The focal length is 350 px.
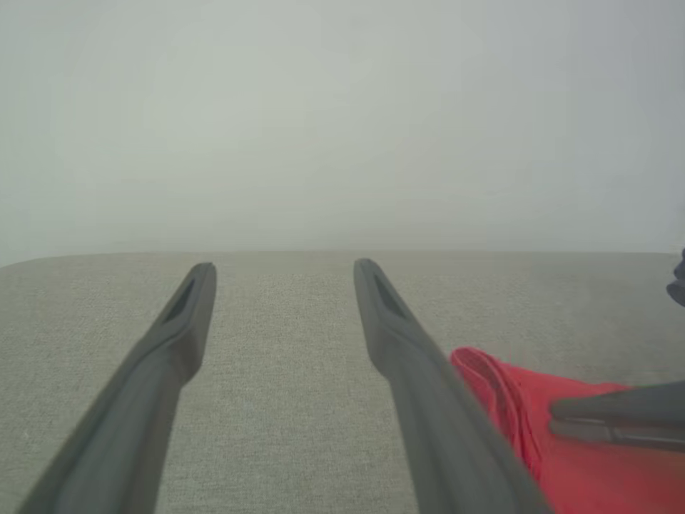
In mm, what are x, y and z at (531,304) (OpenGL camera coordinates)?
(201, -50, -398)

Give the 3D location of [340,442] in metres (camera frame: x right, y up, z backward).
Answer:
(-0.001, -0.123, -0.237)

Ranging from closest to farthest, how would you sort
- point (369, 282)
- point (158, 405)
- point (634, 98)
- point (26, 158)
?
point (158, 405) → point (369, 282) → point (26, 158) → point (634, 98)

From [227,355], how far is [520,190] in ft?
1.964

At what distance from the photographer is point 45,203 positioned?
0.530m

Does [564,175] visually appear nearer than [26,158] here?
No

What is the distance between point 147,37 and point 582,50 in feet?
2.129

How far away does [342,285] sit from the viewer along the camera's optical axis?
1.297 feet

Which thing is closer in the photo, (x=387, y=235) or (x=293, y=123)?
(x=293, y=123)

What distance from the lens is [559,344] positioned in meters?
0.343

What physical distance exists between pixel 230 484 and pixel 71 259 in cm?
38.3

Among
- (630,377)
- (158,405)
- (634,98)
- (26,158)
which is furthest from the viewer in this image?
(634,98)

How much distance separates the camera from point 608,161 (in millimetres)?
669

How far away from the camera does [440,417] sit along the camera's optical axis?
64mm

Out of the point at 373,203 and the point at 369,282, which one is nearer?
the point at 369,282

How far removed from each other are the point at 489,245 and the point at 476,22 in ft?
1.275

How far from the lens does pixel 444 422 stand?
0.063m

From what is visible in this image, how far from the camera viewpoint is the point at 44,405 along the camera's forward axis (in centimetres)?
22.8

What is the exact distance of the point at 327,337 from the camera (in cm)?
31.9

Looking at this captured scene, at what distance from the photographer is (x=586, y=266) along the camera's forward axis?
50.0cm

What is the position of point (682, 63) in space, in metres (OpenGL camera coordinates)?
(0.565, 0.320, -0.599)

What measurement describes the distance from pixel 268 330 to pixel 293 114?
0.354m

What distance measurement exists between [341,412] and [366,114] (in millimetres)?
445
